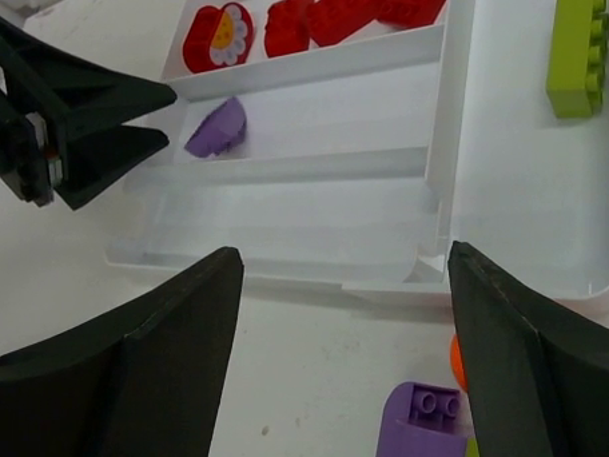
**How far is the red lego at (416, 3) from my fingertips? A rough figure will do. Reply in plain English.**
That's about 10 inches.

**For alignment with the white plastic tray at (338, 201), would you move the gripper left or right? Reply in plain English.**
Hmm, left.

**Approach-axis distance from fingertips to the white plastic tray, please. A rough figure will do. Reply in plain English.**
About 5 inches, forward only.

